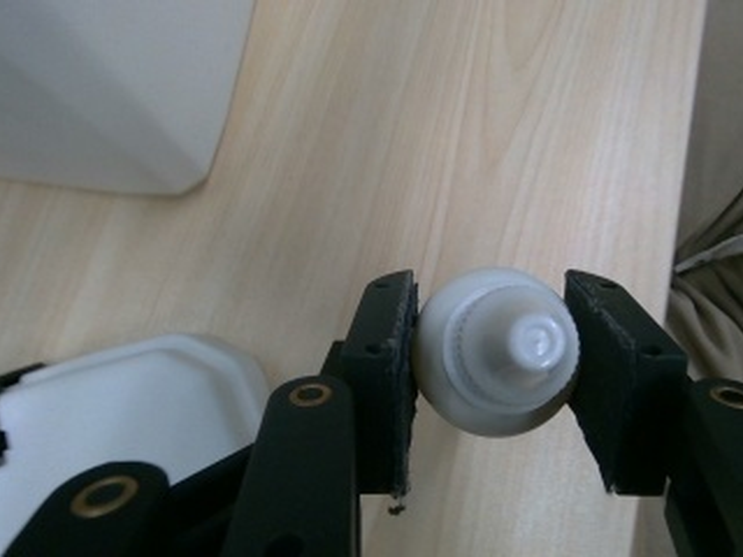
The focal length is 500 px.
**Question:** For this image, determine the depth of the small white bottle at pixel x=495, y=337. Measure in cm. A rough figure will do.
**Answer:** Roughly 8 centimetres.

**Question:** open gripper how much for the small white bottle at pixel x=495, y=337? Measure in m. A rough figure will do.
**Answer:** Somewhere near 0.03 metres.

